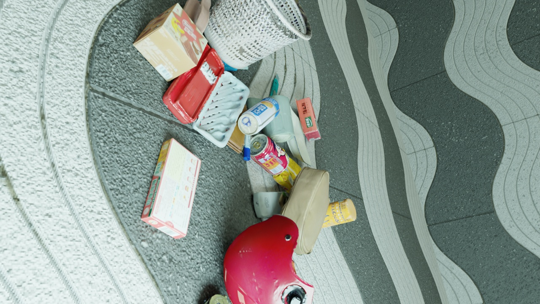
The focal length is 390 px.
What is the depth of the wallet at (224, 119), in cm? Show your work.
Opposite edges: (229, 77), (220, 147)
Physical size ~ 16.0 cm
Size in pixels = sqrt((229 - 220)**2 + (147 - 77)**2) = 71 px
Distance from the camera = focal length * physical size / size in pixels = 390 * 16.0 / 71 = 87.9 cm
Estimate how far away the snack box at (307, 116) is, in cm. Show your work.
Opposite edges: (302, 98), (313, 140)
Physical size ~ 13.5 cm
Size in pixels = sqrt((313 - 302)**2 + (140 - 98)**2) = 43 px
Distance from the camera = focal length * physical size / size in pixels = 390 * 13.5 / 43 = 122.4 cm
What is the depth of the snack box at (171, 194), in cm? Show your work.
Opposite edges: (184, 147), (161, 231)
Physical size ~ 14.8 cm
Size in pixels = sqrt((184 - 161)**2 + (231 - 147)**2) = 87 px
Distance from the camera = focal length * physical size / size in pixels = 390 * 14.8 / 87 = 66.3 cm
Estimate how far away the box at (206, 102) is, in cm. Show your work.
Opposite edges: (174, 79), (231, 135)
Physical size ~ 16.6 cm
Size in pixels = sqrt((231 - 174)**2 + (135 - 79)**2) = 80 px
Distance from the camera = focal length * physical size / size in pixels = 390 * 16.6 / 80 = 80.9 cm
